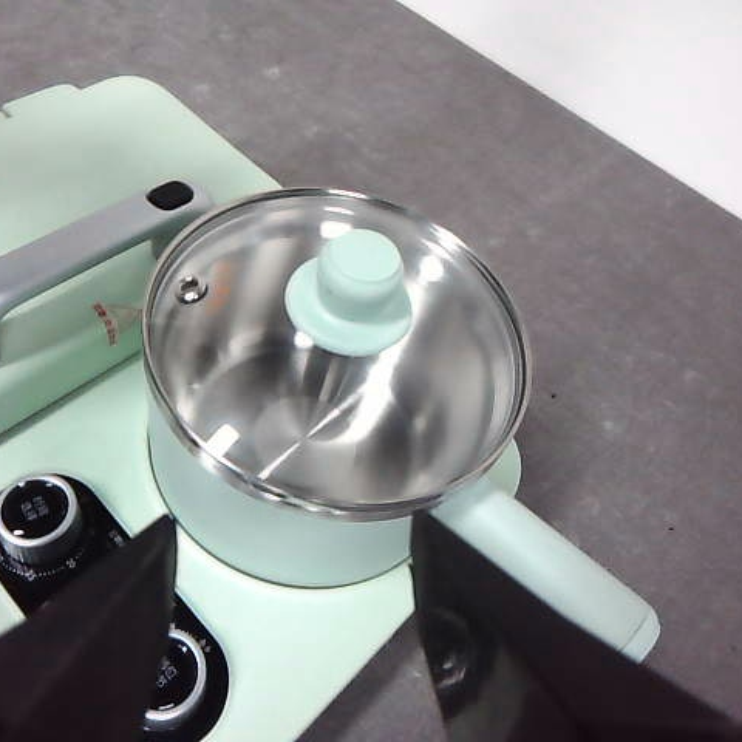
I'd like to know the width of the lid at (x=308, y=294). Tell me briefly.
15.2 cm
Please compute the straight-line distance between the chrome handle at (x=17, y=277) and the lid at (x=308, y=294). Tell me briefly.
Estimated: 12.7 cm.
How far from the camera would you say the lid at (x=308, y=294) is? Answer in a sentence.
It's about 25.7 cm away.
